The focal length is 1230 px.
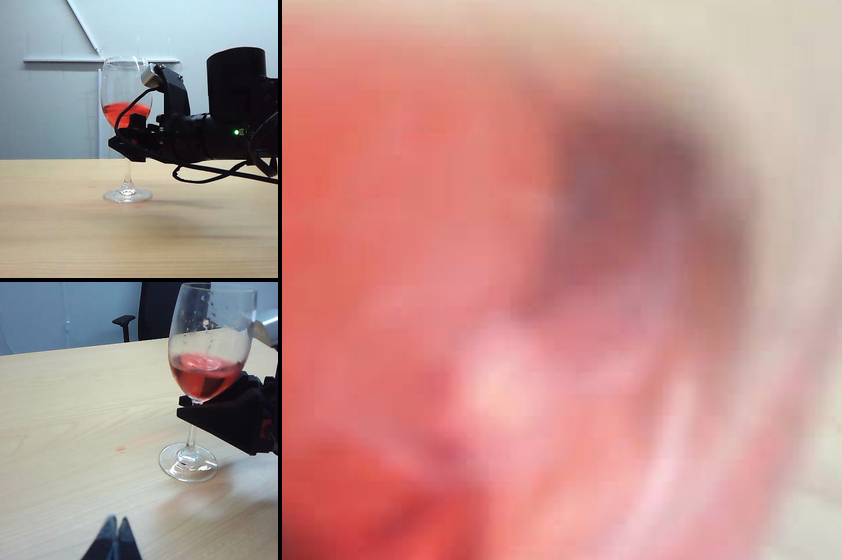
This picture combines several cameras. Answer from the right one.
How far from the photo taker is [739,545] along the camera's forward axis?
22.0cm

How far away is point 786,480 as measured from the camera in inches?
9.11

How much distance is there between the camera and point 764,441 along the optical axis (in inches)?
9.43

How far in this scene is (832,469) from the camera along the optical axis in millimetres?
233
